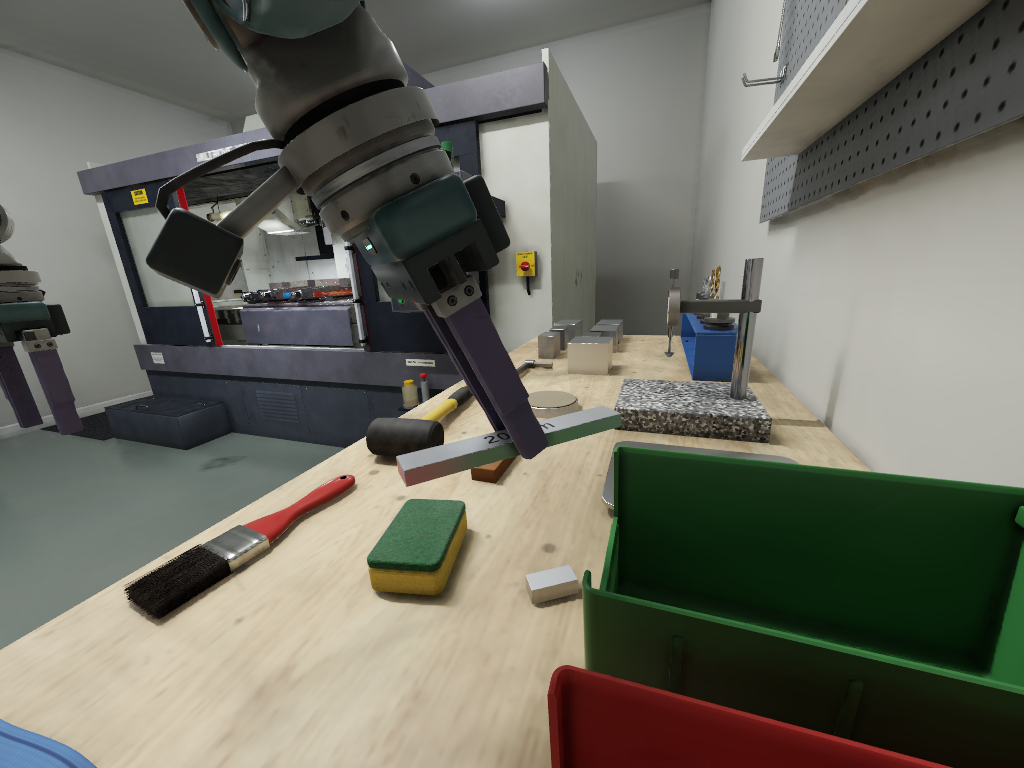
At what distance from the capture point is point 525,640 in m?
0.283

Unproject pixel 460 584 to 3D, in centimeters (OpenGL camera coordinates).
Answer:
(-4.5, -17.4, -33.7)

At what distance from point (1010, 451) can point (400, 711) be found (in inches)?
19.14

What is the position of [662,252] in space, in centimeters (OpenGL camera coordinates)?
(139.9, 122.3, -362.5)

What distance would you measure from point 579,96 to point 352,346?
117.51 inches

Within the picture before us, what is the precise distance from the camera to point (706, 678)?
0.525 feet

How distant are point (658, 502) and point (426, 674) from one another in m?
0.203

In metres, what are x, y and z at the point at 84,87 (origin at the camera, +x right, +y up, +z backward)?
(-3.992, 2.769, -3.640)

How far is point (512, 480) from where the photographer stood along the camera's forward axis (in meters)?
0.501

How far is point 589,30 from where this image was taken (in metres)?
3.323

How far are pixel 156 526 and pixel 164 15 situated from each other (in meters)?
3.659

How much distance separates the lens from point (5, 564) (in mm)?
1751

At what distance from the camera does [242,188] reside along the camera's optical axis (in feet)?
9.636

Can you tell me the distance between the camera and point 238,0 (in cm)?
9.6

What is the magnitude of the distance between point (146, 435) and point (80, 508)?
0.973 meters

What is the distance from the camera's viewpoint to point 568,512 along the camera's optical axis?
0.430 metres

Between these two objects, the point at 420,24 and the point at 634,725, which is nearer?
the point at 634,725

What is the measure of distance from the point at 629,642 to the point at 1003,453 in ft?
1.225

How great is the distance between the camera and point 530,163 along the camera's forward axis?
1.865 meters

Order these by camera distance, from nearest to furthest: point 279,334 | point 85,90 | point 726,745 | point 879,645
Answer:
point 726,745, point 879,645, point 279,334, point 85,90

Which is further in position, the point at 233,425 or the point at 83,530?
the point at 233,425

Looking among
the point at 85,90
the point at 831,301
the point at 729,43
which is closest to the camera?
the point at 831,301

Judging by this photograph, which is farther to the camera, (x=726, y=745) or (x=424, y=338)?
(x=424, y=338)
